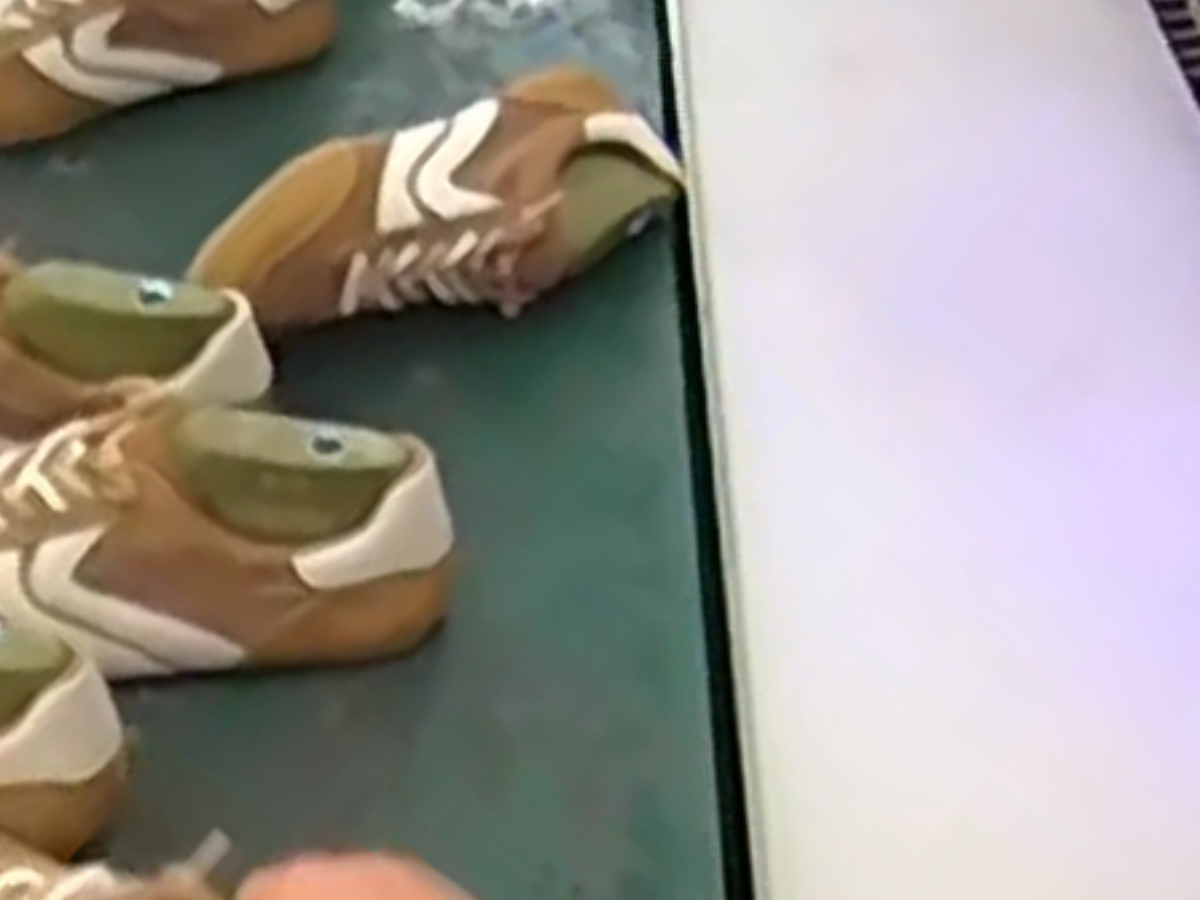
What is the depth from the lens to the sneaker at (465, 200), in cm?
94.4
